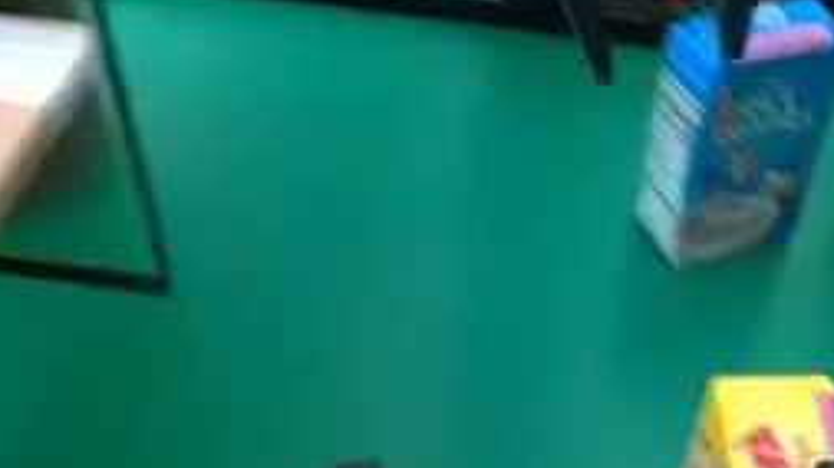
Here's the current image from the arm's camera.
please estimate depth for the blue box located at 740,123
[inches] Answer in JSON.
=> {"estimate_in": 18.9}
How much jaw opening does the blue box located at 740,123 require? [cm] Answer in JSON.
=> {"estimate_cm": 8.3}
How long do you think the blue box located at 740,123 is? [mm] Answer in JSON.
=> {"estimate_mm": 127}
